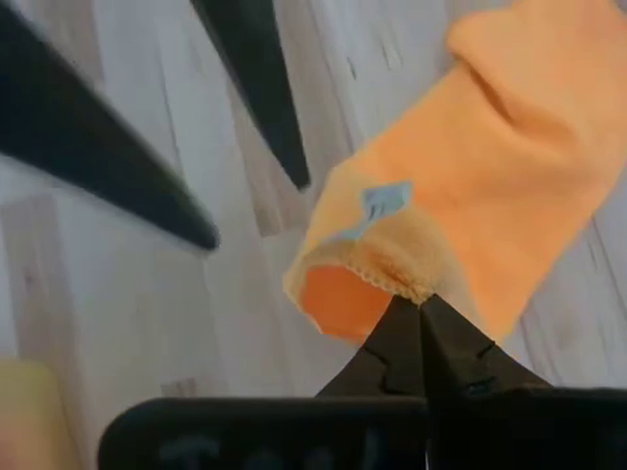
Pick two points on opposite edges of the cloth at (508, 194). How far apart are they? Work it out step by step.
Actual span ≈ 14.6 cm
Endpoints: (402, 118), (571, 240)
Span in the image = √((571 − 402)² + (240 − 118)²) = 208 px
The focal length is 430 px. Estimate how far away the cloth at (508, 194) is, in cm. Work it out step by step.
Depth = focal length × actual span / span in the image = 430 × 14.6 / 208 = 30.2 cm
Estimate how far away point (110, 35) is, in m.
0.321
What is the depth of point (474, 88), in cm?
30.3
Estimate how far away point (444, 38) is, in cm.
31.4
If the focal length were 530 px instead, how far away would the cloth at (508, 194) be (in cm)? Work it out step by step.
Depth = focal length × actual span / span in the image = 530 × 14.6 / 208 = 37.2 cm
